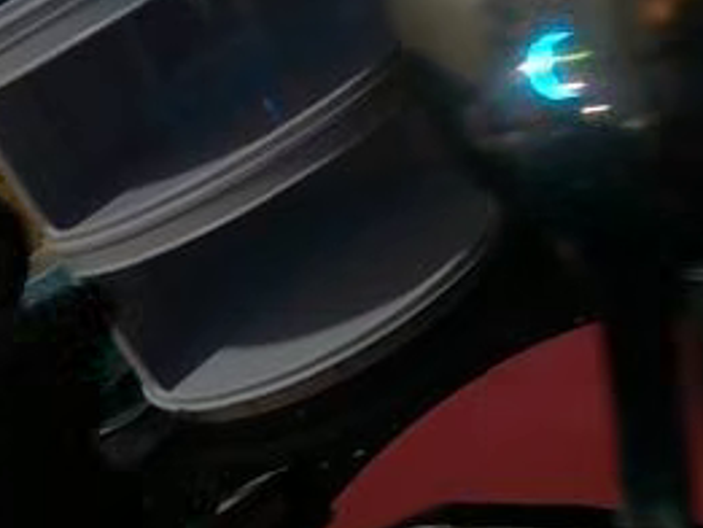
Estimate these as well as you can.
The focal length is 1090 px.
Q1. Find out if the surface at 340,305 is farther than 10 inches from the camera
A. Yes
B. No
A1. A

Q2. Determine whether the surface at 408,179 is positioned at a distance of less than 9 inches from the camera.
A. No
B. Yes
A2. A

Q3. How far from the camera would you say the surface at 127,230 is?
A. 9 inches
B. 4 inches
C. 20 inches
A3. C

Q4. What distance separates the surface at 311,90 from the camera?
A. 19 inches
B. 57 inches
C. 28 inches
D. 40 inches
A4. A

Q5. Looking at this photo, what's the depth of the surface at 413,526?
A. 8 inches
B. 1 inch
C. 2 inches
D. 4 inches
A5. D

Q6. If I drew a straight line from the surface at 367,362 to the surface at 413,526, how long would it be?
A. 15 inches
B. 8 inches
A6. A

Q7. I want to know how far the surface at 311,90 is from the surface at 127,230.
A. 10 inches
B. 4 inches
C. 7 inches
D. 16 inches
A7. B

